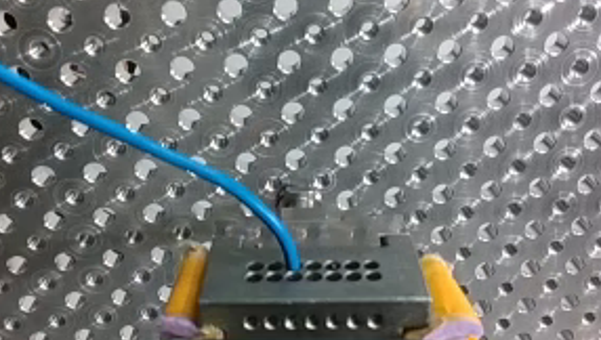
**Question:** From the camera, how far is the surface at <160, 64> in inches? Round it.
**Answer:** The camera sees the surface at <160, 64> at a depth of 9 inches.

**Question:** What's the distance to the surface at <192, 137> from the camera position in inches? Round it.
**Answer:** Seen from the camera, the surface at <192, 137> lies at a depth of 10 inches.

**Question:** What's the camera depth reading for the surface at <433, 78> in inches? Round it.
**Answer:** The picture puts the surface at <433, 78> at a depth of 10 inches.

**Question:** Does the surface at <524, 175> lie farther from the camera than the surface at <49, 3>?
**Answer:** Yes.

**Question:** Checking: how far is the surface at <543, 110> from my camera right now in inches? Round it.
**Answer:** The surface at <543, 110> sits 10 inches from the camera.

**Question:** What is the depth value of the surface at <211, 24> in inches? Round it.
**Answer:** From where the picture was taken, the surface at <211, 24> is about 9 inches away.

